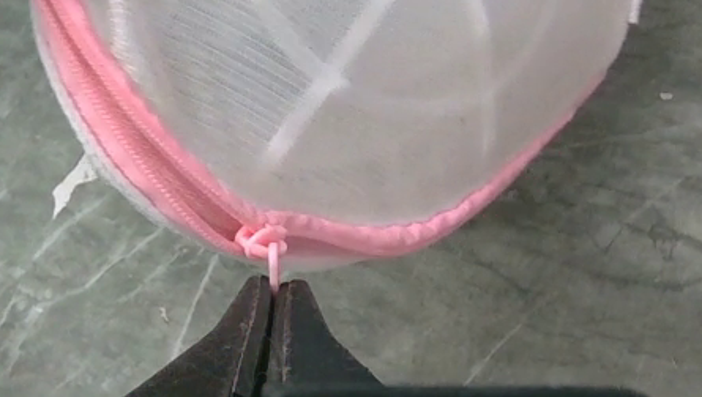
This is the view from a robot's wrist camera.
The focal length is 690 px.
Tell me which of the spot at <90, 120> and the spot at <38, 147> is more distant from the lens.
a) the spot at <38, 147>
b) the spot at <90, 120>
=> a)
Tell me which of the spot at <90, 311> and the spot at <338, 388> is more distant from the lens.
a) the spot at <338, 388>
b) the spot at <90, 311>
=> b)
Tell me which of the spot at <40, 218> and the spot at <619, 372> is more distant from the lens.
a) the spot at <40, 218>
b) the spot at <619, 372>
=> a)
Need depth of the spot at <513, 271> from the camera.
a) 25.8 cm
b) 5.9 cm
c) 15.8 cm
d) 9.6 cm
=> a)
What is the distance between the spot at <338, 388> and the spot at <90, 120>, measured point to point?
a) 7.3 cm
b) 11.8 cm
=> b)
Estimate, in the real 3D scene, the distance from the spot at <40, 218> to the spot at <619, 372>.
a) 8.7 cm
b) 24.6 cm
c) 14.6 cm
d) 41.2 cm
=> b)
